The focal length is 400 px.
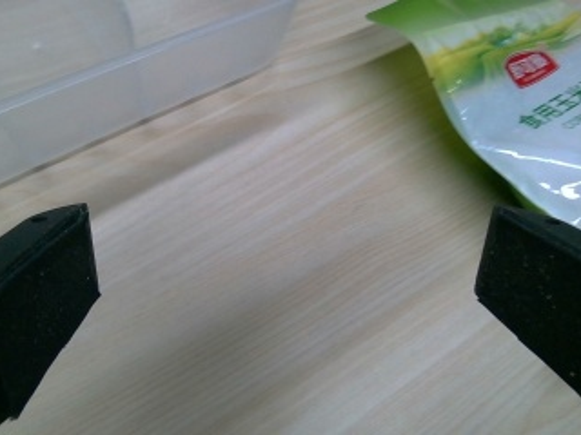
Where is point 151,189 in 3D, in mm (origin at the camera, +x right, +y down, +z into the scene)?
(-62, -13, 170)

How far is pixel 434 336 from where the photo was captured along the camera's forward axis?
0.175 m

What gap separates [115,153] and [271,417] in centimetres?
13.0

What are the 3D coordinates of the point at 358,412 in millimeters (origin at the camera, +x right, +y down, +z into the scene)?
(26, 76, 156)

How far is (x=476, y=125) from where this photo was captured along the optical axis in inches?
7.49

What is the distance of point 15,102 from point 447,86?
0.178 m

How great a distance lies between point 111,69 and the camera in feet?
0.424

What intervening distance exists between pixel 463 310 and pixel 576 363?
11.2cm

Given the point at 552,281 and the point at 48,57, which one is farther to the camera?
the point at 48,57

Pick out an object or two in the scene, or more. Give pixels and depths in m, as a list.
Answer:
- bag (551, 109): 0.205 m
- container (57, 82): 0.122 m

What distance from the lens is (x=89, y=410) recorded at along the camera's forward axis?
134 millimetres

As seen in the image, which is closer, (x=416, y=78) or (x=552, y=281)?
(x=552, y=281)

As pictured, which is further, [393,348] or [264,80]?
[264,80]

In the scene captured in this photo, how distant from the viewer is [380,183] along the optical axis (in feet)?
0.651

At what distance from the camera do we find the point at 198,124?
0.616 ft

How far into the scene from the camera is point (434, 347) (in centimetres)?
17.3

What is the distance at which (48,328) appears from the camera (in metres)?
0.070

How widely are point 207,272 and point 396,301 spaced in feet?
0.273
